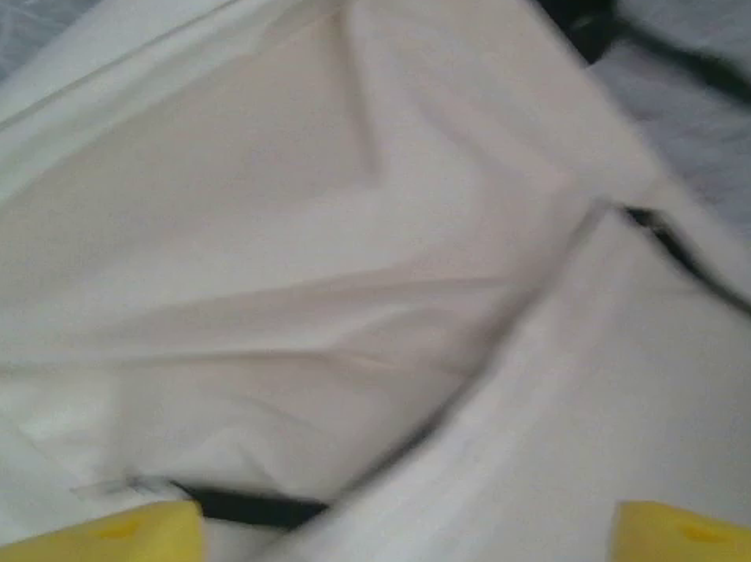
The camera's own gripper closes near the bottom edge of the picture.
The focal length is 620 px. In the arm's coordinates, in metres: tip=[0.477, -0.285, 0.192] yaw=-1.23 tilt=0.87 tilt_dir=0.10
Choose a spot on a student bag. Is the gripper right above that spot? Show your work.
Student bag: pixel (359, 243)
Spot straight below the gripper: (303, 549)
Offset right in the image ≈ 0.013 m
Offset up in the image ≈ 0.110 m
Image right, in the arm's axes = (cos(yaw), sin(yaw)) = (cos(-1.23), sin(-1.23)) = (0.334, -0.942)
Image up, in the arm's axes = (-sin(yaw), cos(yaw)) = (0.942, 0.334)
Move = offset right × image right + offset up × image up = 0.013 × (0.334, -0.942) + 0.110 × (0.942, 0.334) = (0.108, 0.024) m
Goal = tip + move = (0.477, -0.285) + (0.108, 0.024) = (0.585, -0.261) m
Distance to move = √(0.108² + 0.024²) = 0.111 m
Lined up (within 0.02 m)? 0.111 ≥ 0.02, so no
